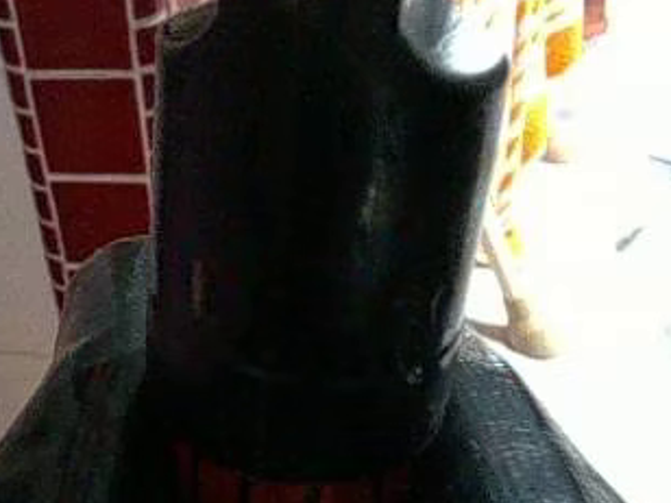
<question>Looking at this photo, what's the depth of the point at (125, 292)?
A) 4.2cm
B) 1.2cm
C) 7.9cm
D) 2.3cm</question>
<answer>C)</answer>
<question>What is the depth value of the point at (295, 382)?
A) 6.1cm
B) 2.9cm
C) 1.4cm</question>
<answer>A)</answer>
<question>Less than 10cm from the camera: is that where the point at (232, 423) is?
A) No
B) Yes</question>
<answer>B)</answer>
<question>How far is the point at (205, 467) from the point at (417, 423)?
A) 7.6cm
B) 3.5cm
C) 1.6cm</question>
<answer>C)</answer>
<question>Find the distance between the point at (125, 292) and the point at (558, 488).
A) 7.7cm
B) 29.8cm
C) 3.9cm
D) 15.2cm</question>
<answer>C)</answer>
